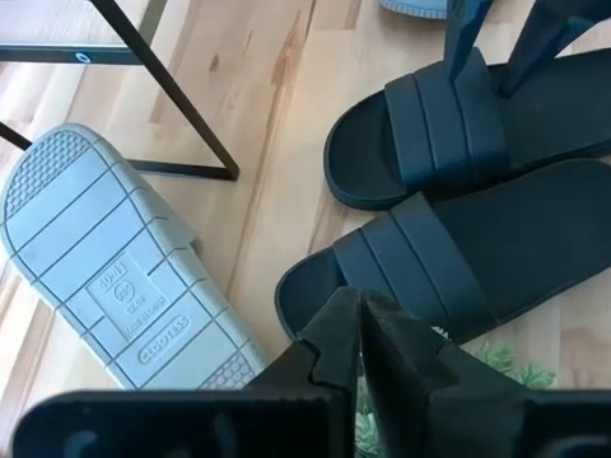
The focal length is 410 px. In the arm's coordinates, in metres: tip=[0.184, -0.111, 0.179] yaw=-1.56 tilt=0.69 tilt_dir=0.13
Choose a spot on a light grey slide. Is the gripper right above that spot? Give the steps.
Light grey slide: at (97, 239)
Going straight down, the gripper lands at: (362, 348)
Gap right in the picture ≈ -0.173 m
Gap up in the picture ≈ 0.068 m
Picture right, in the arm's axes = (cos(yaw), sin(yaw)) = (cos(-1.56), sin(-1.56)) = (0.011, -1.000)
Picture up, in the arm's axes = (-sin(yaw), cos(yaw)) = (1.000, 0.011)
Move = gap right * picture right + gap up * picture up = -0.173 * (0.011, -1.000) + 0.068 * (1.000, 0.011) = (0.066, 0.174) m
New position = tip + move = (0.184, -0.111) + (0.066, 0.174) = (0.250, 0.063) m
Length of the move = sqrt(0.066^2 + 0.174^2) = 0.186 m
Lined up (within 0.02 m)? 0.186 >= 0.02, so no
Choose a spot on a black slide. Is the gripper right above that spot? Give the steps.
Black slide: at (439, 138)
Going straight down, the gripper lands at: (362, 348)
Gap right in the picture ≈ 0.053 m
Gap up in the picture ≈ 0.125 m
Picture right, in the arm's axes = (cos(yaw), sin(yaw)) = (cos(-1.56), sin(-1.56)) = (0.011, -1.000)
Picture up, in the arm's axes = (-sin(yaw), cos(yaw)) = (1.000, 0.011)
Move = gap right * picture right + gap up * picture up = 0.053 * (0.011, -1.000) + 0.125 * (1.000, 0.011) = (0.126, -0.052) m
New position = tip + move = (0.184, -0.111) + (0.126, -0.052) = (0.310, -0.163) m
Length of the move = sqrt(0.126^2 + (-0.052)^2) = 0.136 m
Lined up (within 0.02 m)? 0.136 >= 0.02, so no
